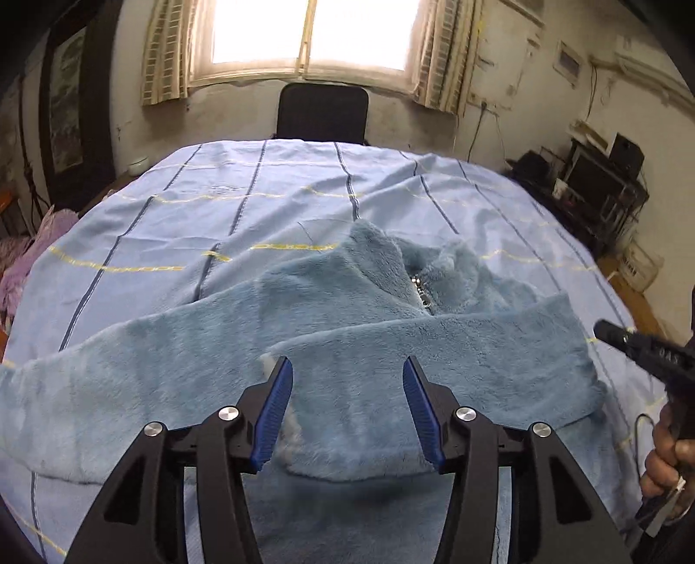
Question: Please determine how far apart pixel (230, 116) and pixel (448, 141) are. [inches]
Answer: Approx. 45 in.

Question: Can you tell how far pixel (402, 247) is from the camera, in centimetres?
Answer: Approx. 25 cm.

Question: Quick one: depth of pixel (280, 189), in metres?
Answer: Approx. 0.37 m.

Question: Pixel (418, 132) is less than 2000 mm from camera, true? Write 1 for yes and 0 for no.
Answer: 1

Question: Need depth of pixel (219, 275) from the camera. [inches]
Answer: Approx. 9 in.

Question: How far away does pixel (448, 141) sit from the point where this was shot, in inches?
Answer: Approx. 47 in.

